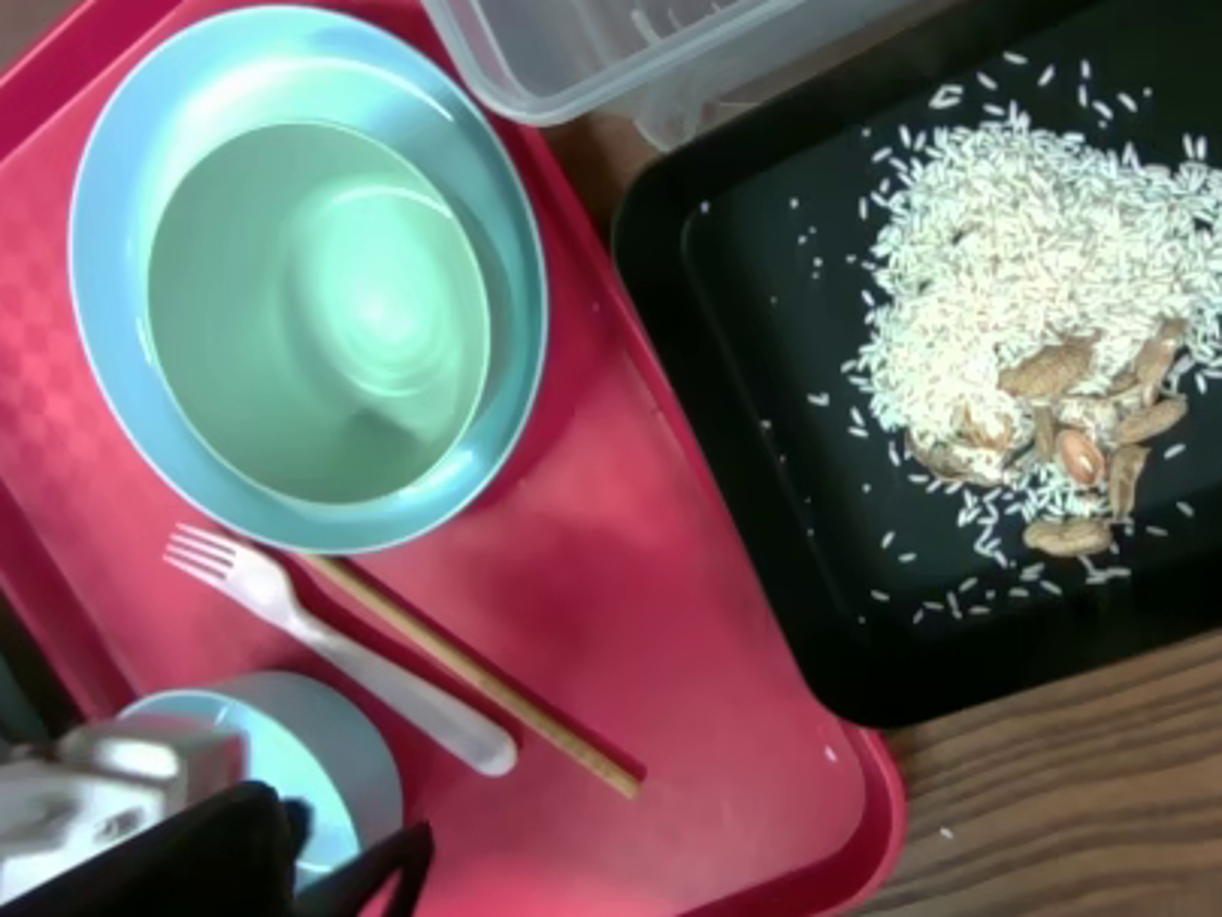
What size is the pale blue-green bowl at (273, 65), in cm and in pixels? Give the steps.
Actual size ≈ 18.5 cm
Edge pixels: (183, 31), (432, 529)
Apparent size = √((432 - 183)² + (529 - 31)²) = 557 px
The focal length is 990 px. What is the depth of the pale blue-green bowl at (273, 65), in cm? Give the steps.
Distance = focal length × actual size / apparent size = 990 × 18.5 / 557 = 32.9 cm
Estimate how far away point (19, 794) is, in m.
0.245
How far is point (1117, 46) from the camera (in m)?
0.285
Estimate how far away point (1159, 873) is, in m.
0.341
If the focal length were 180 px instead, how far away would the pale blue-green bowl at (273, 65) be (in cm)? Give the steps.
Distance = focal length × actual size / apparent size = 180 × 18.5 / 557 = 6.0 cm
